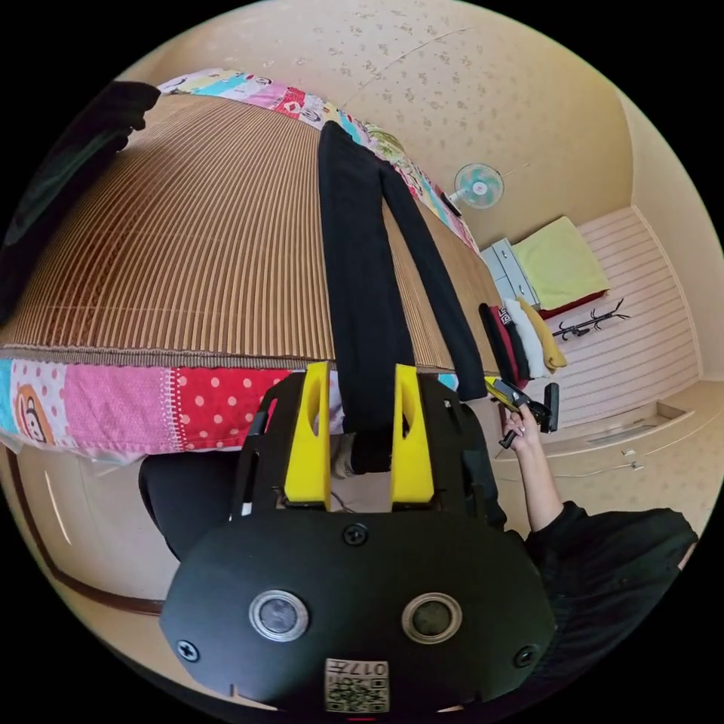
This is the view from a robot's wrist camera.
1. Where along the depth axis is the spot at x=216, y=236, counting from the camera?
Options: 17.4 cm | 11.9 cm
17.4 cm
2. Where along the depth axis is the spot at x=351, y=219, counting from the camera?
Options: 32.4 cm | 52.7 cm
32.4 cm
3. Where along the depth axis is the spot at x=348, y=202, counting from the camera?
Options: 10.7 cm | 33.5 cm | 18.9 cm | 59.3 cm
33.5 cm
